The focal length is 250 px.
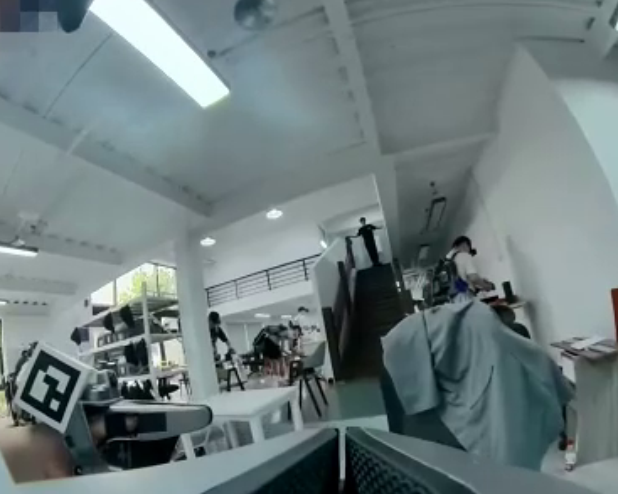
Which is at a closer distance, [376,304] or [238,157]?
[238,157]

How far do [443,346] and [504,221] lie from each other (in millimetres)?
2649

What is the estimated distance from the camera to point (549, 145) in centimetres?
140.8

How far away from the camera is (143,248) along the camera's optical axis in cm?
342.5

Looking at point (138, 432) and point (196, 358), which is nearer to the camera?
point (138, 432)

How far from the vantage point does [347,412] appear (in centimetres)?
227.1

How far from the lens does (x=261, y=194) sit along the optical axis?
294.3 centimetres

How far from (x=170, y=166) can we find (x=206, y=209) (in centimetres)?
77.9

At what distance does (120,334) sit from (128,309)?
0.435 meters

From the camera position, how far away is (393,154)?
2494 mm

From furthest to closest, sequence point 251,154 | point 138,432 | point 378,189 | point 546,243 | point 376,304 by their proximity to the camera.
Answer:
1. point 376,304
2. point 378,189
3. point 251,154
4. point 546,243
5. point 138,432

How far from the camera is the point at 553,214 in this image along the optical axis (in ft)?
5.024

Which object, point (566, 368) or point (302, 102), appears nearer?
point (566, 368)

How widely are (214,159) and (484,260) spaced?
374.1cm

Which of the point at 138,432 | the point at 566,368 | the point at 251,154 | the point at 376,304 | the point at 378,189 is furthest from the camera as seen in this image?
the point at 376,304

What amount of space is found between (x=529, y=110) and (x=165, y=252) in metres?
4.312

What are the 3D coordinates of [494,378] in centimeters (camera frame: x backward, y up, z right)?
(-47.9, -31.3, 46.5)

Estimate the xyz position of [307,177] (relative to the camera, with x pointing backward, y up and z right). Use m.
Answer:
(-2.786, 0.745, -0.024)

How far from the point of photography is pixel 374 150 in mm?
2459

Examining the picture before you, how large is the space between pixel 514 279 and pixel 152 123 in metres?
3.878

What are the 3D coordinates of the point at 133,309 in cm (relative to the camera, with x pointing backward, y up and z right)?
(-264.5, -63.1, -205.1)

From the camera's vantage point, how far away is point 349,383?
3.513 metres

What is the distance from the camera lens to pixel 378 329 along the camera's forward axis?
5.218 metres
